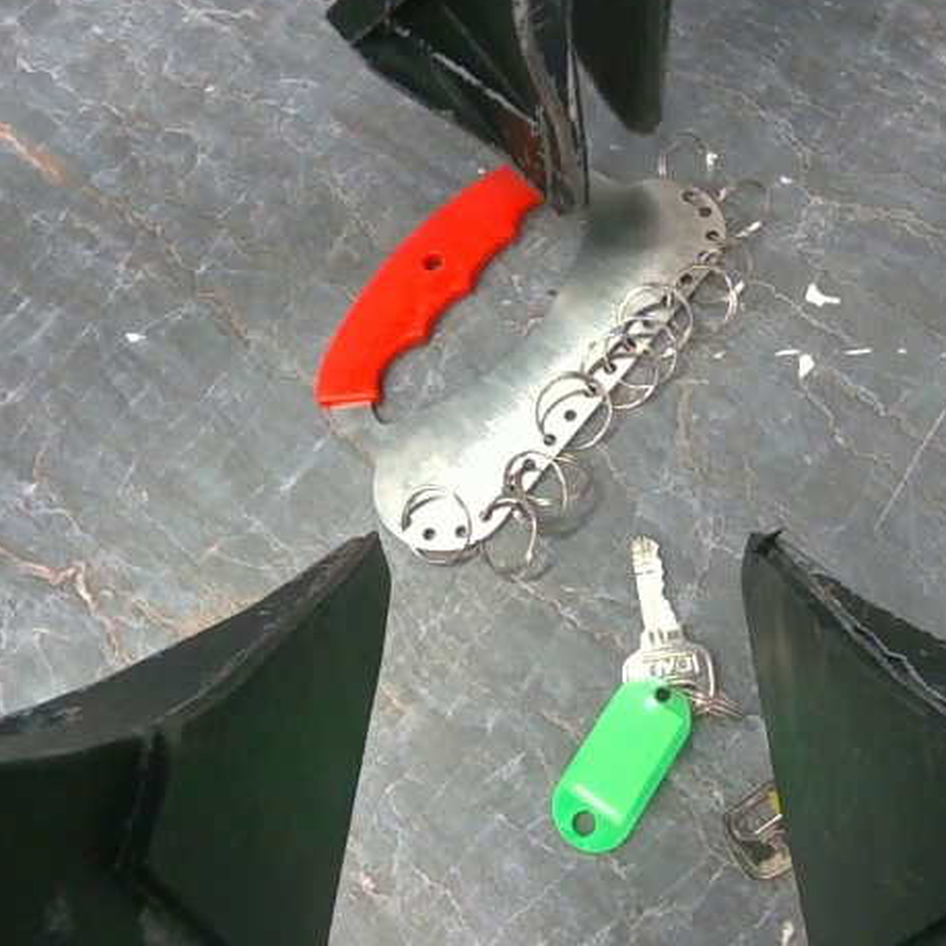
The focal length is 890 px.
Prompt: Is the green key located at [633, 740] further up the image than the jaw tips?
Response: No

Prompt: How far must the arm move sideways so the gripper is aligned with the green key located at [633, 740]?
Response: Right by 1.8 centimetres

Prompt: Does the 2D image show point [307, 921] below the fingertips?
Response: Yes

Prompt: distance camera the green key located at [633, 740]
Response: About 23.4 centimetres

